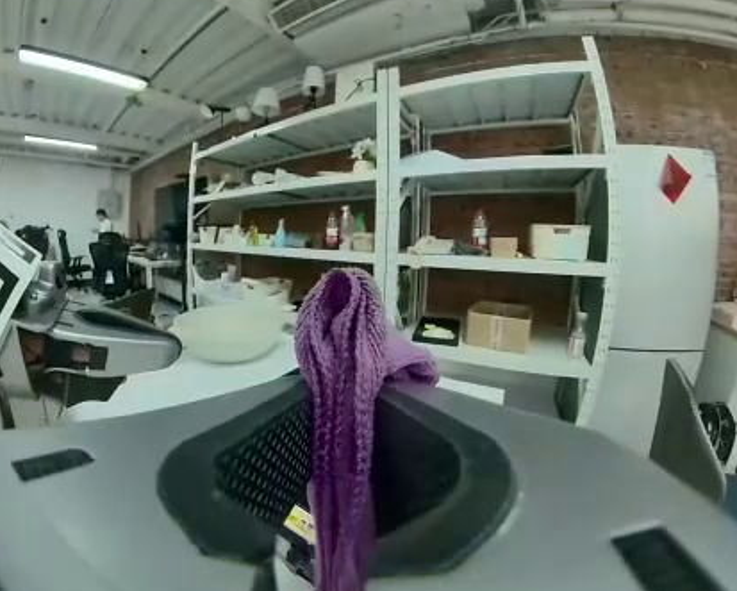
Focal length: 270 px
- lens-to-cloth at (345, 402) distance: 0.10m.
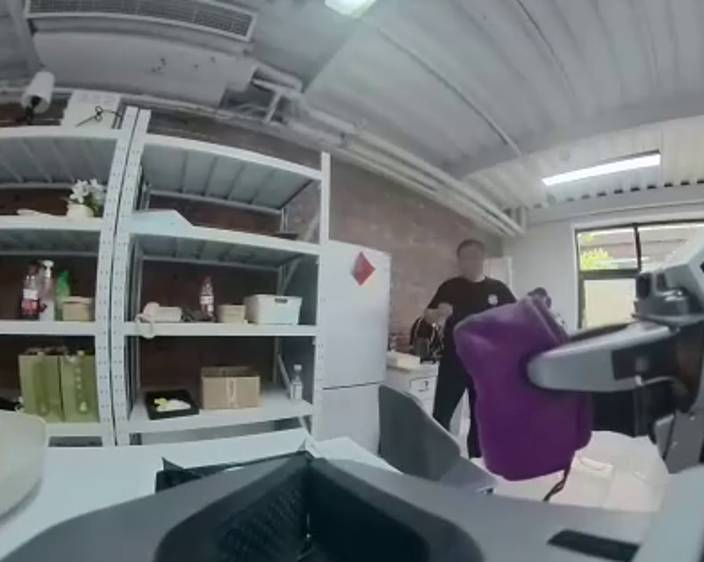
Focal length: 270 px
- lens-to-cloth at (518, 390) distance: 0.18m.
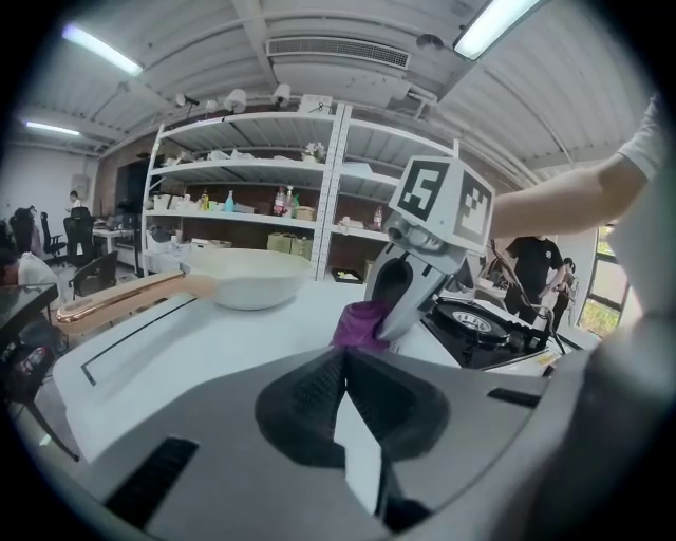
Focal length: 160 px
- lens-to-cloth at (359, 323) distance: 0.15m.
